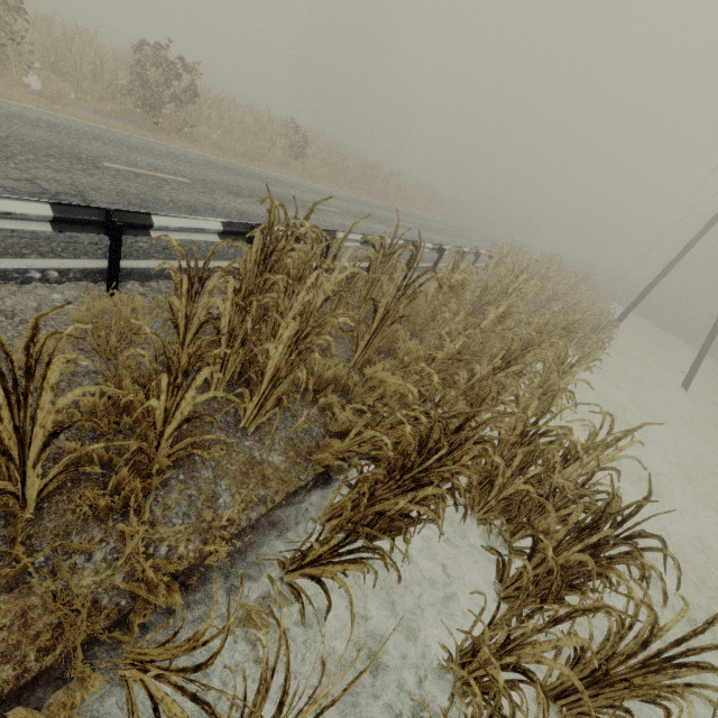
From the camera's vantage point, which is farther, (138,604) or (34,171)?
(34,171)

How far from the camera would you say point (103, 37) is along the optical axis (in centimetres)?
3091

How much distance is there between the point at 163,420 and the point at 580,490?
12.4 ft

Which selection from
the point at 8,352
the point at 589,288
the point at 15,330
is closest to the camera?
the point at 8,352

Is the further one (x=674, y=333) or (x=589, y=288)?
(x=674, y=333)

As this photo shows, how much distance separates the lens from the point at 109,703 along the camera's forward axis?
207 cm

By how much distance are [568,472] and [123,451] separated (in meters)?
4.40

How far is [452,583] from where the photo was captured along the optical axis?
3744 millimetres

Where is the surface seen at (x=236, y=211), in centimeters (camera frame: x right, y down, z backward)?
(-276, -332, -807)

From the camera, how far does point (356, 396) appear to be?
472 centimetres

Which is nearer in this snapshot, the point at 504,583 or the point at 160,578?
the point at 160,578

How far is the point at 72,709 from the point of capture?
1858 mm

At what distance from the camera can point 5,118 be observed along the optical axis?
682cm

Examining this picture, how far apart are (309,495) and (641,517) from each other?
6426 millimetres

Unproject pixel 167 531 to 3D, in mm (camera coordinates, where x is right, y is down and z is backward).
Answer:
(-1283, 1155, -2408)

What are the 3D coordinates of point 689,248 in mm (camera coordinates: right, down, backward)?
(13992, -4680, -15203)

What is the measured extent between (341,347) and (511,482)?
3044 mm

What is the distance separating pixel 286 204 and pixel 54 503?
9723 mm

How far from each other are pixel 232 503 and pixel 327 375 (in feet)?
5.98

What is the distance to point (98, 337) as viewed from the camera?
3463mm

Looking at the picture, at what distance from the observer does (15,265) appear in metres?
3.85

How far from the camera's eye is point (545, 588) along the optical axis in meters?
3.30

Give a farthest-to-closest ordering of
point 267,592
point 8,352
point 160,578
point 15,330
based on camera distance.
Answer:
point 15,330 > point 267,592 > point 160,578 > point 8,352
